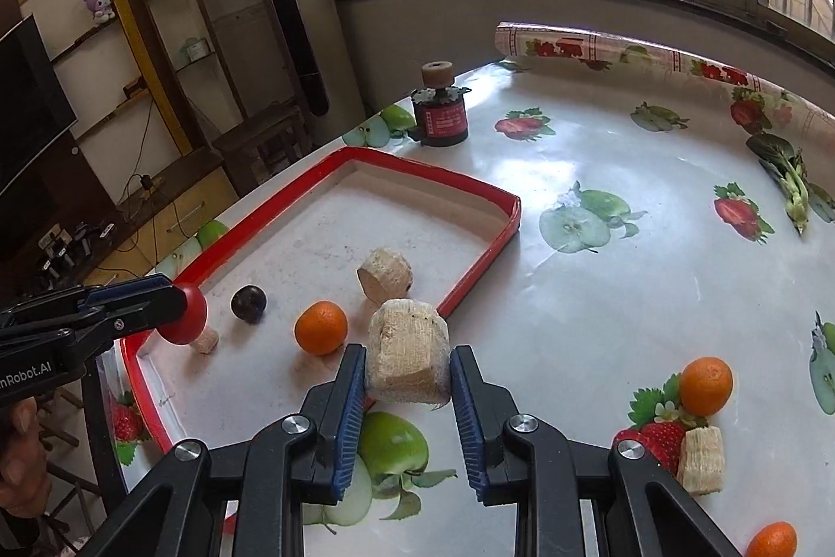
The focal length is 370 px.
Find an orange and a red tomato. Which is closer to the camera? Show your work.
Orange: pixel (322, 325), depth ≈ 21.6 cm
Red tomato: pixel (187, 328), depth ≈ 16.3 cm
Compare the depths: 16.3 < 21.6
Closer: red tomato
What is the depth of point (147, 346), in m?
0.259
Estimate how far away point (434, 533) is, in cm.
14.6
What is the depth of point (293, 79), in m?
1.781
